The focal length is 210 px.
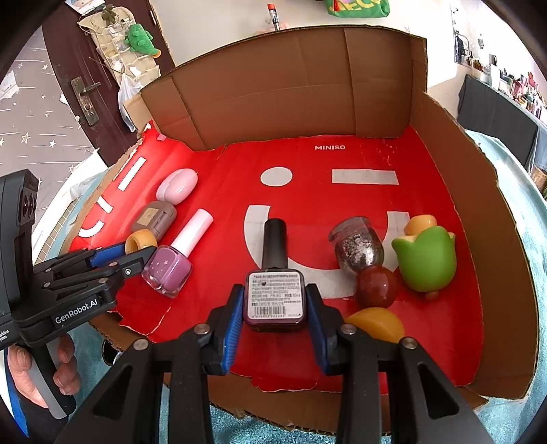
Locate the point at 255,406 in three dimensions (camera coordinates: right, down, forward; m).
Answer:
(-0.008, 0.073, 0.068)

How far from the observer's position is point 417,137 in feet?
0.538

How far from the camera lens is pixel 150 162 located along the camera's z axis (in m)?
0.247

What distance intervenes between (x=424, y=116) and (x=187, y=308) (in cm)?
26.9

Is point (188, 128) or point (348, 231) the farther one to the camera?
point (188, 128)

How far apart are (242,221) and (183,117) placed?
0.196m

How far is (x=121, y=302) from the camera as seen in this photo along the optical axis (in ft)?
0.487

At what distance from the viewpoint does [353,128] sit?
0.212m

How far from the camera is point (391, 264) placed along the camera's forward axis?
127 mm

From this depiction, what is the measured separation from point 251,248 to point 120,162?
0.222m

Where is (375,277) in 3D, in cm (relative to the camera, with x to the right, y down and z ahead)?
(5.5, 2.2, 10.3)

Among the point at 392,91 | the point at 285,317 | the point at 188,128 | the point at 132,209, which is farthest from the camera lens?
the point at 188,128

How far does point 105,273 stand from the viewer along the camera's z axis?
4.24 inches

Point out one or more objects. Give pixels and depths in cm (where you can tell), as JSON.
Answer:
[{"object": "cardboard tray", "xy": [478, 239]}, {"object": "dark polish bottle", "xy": [275, 290], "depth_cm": 11.2}]

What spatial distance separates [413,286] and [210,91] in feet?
0.935

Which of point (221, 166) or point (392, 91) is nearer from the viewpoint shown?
point (392, 91)

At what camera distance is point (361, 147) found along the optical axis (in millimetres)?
208

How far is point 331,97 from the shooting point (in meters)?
0.187
